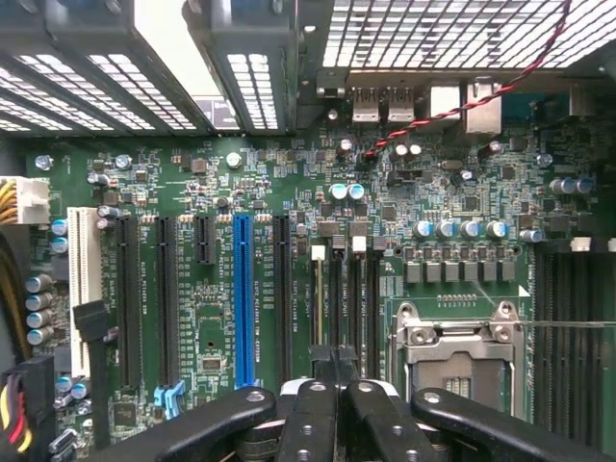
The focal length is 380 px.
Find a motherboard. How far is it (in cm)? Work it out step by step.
Location: (234, 254)
Edges: (33, 293), (551, 261)
Size in the image = √((551 - 33)² + (293 - 261)²) = 519 px
Real size ≈ 27.9 cm
Depth = focal length · real size / size in the image = 380 · 27.9 / 519 = 20.4 cm
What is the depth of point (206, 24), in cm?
9.5
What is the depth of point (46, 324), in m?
0.200
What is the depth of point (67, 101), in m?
0.145
